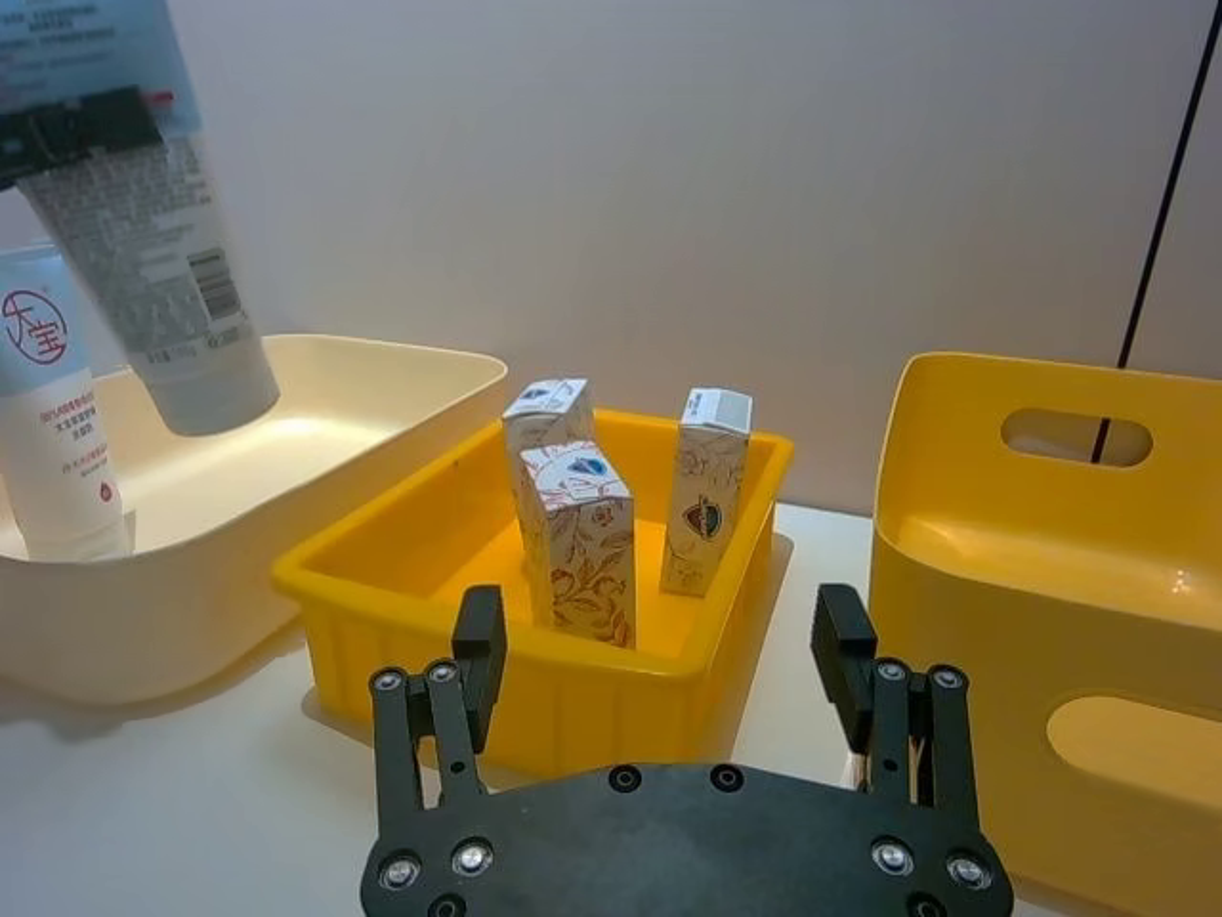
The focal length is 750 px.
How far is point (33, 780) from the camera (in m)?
0.290
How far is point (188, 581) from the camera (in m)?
0.309
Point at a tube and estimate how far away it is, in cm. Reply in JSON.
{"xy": [58, 472], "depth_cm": 39.1}
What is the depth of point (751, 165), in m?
0.465
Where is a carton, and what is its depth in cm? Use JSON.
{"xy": [715, 428], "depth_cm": 37.1}
